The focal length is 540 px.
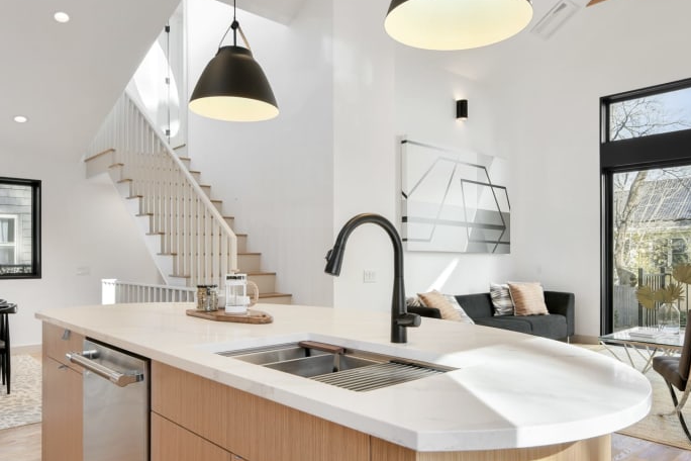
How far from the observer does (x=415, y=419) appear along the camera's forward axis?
0.84m

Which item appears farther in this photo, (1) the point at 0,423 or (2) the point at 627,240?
(2) the point at 627,240

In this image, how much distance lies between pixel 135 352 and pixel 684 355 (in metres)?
3.19

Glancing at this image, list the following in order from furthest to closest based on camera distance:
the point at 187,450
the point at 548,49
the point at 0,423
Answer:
the point at 548,49 > the point at 0,423 > the point at 187,450

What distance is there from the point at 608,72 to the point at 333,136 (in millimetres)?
4343

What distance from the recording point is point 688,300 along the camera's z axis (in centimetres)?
635

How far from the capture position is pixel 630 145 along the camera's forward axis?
665 centimetres

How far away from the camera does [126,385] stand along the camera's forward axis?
1.57m

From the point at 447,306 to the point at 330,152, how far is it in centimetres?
193

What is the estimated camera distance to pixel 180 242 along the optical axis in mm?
5042

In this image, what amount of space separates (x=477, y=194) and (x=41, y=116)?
5.08 m

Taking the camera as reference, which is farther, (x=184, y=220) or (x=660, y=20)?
(x=660, y=20)

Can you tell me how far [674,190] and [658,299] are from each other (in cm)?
259

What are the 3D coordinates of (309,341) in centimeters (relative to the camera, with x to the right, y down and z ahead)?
(-12, 36, 174)

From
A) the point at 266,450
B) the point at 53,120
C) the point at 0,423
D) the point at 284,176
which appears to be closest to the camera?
the point at 266,450

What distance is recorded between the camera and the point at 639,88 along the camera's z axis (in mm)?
6621

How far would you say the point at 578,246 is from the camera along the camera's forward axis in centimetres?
693

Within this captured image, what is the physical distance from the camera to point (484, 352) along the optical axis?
1.46 meters

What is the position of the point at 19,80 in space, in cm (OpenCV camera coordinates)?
(-309, -140, 524)

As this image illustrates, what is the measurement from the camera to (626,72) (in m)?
6.73

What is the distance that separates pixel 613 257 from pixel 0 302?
267 inches

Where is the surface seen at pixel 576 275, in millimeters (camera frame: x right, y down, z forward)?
(2929, 591, 6921)
